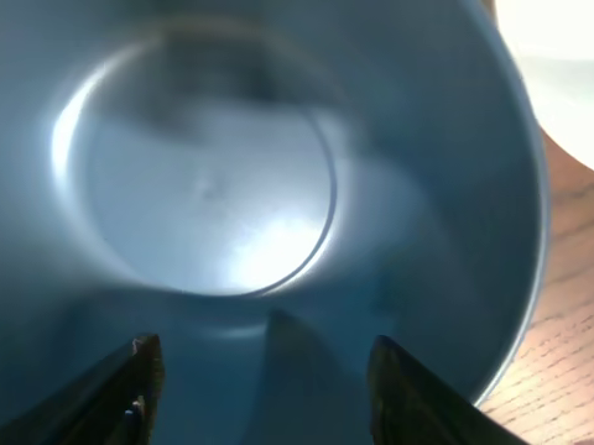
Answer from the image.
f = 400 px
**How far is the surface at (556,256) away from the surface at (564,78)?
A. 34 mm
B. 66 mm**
B. 66 mm

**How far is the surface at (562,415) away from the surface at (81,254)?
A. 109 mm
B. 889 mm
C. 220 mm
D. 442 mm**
C. 220 mm

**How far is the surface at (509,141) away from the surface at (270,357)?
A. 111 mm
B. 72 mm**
A. 111 mm

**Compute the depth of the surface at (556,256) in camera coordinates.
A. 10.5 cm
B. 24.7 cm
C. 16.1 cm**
C. 16.1 cm

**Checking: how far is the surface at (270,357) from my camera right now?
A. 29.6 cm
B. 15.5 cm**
B. 15.5 cm

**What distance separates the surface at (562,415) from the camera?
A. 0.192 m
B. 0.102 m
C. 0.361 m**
A. 0.192 m

